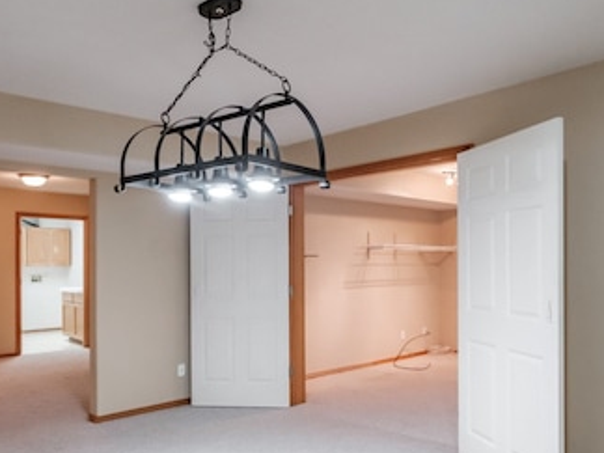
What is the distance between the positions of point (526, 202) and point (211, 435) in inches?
117

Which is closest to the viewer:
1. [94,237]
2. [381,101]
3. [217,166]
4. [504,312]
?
[217,166]

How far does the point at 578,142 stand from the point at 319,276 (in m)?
3.83

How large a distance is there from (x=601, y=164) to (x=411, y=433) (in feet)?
8.13

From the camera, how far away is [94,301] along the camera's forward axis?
4.70m

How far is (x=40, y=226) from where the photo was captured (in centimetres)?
1128

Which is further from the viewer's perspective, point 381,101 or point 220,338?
point 220,338

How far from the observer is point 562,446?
8.47 ft

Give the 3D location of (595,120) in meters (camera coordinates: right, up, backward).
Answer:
(1.73, 0.62, -3.06)

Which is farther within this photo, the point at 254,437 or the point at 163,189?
the point at 254,437

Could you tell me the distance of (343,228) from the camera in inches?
269

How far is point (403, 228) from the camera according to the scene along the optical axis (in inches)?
301

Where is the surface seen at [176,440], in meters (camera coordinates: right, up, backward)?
(-0.96, -1.67, -4.09)

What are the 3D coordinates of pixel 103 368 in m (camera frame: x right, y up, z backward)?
(-1.73, -1.26, -4.72)

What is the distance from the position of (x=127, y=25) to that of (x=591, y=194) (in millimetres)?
2686

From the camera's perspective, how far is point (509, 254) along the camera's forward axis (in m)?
3.07

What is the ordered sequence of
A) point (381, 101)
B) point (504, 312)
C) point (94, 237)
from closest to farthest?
point (504, 312) < point (381, 101) < point (94, 237)

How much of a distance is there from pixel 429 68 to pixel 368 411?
3.12 m

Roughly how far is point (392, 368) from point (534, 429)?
160 inches

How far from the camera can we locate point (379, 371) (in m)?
6.57

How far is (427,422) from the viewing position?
444 cm

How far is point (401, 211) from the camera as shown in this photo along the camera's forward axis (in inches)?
300

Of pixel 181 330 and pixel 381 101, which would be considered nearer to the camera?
pixel 381 101
